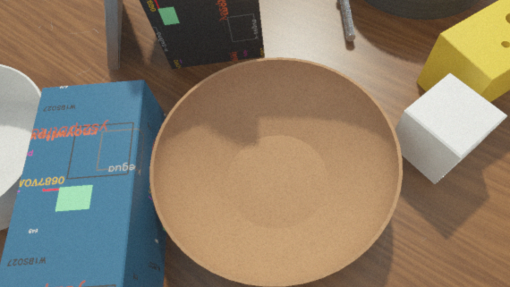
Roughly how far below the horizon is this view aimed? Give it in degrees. 61 degrees
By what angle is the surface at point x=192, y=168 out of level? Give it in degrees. 36 degrees
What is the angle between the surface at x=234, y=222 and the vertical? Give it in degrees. 64 degrees
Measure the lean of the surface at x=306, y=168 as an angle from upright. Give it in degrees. 90 degrees
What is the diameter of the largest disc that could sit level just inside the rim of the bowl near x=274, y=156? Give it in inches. 5.9 inches
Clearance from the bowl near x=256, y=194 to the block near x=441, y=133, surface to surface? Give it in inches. 0.4 inches
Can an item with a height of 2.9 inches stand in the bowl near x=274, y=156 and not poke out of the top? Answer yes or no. no
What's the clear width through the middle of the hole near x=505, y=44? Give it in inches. 0.2 inches
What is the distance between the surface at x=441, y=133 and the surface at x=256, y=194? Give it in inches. 4.9 inches
